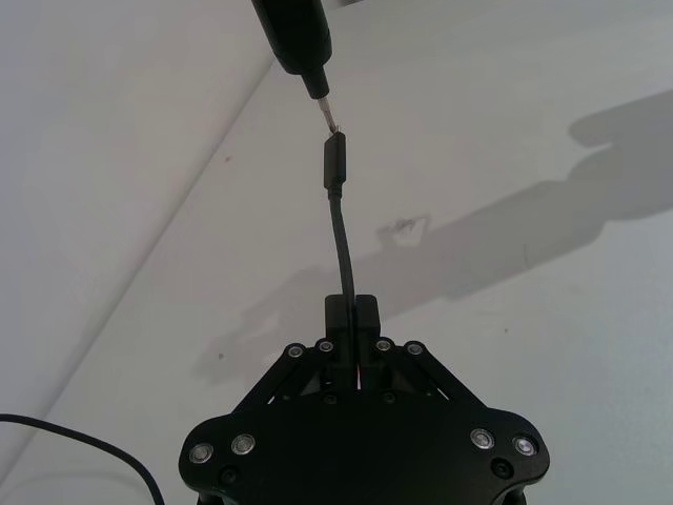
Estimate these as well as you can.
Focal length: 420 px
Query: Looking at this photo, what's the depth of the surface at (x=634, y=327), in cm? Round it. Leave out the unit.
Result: 24
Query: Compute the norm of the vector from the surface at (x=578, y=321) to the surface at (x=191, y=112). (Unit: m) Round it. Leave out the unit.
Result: 0.54
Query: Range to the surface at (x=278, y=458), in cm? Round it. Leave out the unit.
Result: 11
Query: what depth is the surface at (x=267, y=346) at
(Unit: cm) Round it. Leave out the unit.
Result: 31
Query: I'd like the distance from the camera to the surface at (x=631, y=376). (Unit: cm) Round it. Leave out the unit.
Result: 23
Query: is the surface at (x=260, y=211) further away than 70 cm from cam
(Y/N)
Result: N
